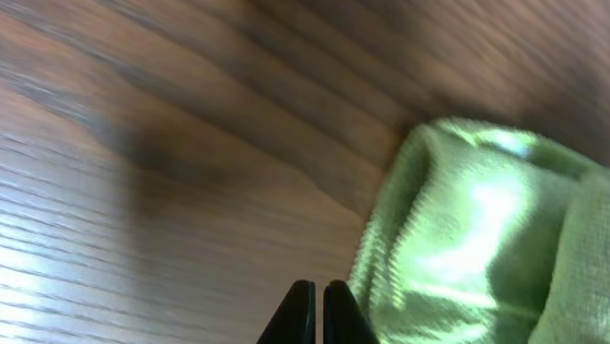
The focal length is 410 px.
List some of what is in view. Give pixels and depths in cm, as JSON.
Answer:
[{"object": "lime yellow-green soft microfibre cloth", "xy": [479, 257], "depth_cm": 16.6}]

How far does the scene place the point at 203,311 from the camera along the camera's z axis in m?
0.134

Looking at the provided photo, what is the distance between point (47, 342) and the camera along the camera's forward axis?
11.8 centimetres

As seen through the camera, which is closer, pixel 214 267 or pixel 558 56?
pixel 214 267

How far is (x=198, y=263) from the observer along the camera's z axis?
5.15 inches

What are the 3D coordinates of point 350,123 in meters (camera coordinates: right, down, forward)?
(0.016, -0.017, 0.144)

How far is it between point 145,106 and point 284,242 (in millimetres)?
62

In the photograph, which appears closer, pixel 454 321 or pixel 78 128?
pixel 78 128

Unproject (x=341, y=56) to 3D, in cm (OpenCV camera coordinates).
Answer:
(1.3, -4.0, 13.9)

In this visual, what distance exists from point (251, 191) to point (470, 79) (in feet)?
0.323

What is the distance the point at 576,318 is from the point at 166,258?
134mm

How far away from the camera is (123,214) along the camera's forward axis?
120mm

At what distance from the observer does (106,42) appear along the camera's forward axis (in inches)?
4.43

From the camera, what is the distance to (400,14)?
0.146 meters

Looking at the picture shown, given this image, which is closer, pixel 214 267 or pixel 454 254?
pixel 214 267

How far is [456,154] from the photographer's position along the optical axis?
155 millimetres

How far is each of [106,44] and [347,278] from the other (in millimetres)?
110

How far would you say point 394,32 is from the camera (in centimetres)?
14.6
